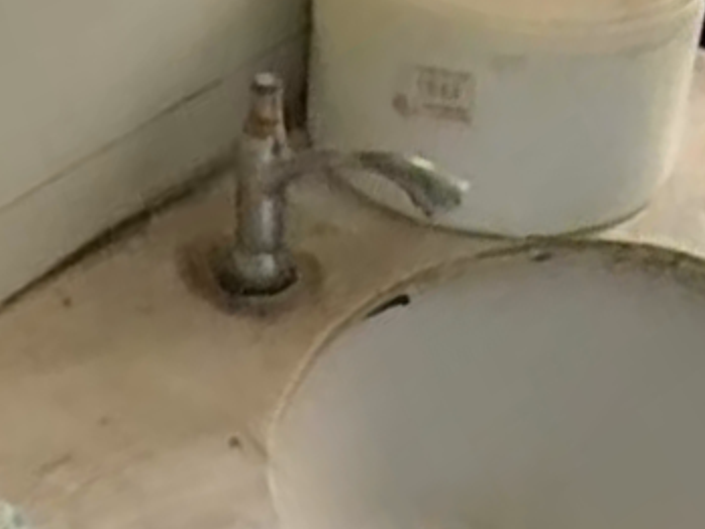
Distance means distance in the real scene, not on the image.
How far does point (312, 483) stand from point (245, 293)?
13.5cm

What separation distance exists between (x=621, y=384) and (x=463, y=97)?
0.692 feet

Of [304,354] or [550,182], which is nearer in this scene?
[304,354]

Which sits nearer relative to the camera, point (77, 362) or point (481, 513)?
point (77, 362)

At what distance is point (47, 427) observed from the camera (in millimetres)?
835

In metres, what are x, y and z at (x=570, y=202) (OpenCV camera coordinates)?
(0.145, -0.041, 1.029)

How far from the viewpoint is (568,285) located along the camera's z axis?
1.008 meters

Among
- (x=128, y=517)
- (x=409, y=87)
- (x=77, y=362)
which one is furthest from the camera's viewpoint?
(x=409, y=87)

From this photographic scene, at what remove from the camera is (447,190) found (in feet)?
2.814

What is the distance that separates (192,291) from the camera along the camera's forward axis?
3.082 ft

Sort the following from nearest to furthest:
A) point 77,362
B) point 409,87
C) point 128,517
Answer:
1. point 128,517
2. point 77,362
3. point 409,87

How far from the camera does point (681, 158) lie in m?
1.080

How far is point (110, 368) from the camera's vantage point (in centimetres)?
87.6

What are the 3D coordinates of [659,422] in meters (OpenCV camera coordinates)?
(0.194, 0.100, 0.977)

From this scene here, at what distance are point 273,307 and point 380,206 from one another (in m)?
0.113

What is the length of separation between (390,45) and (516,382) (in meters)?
0.231

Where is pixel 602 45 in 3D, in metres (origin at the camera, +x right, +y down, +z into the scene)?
(0.162, -0.141, 0.998)

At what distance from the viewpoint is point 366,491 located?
3.267 feet

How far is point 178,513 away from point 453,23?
34.7 centimetres

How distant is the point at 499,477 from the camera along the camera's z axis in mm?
996

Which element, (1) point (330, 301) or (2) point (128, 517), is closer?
(2) point (128, 517)

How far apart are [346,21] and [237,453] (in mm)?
310

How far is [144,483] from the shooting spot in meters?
0.806
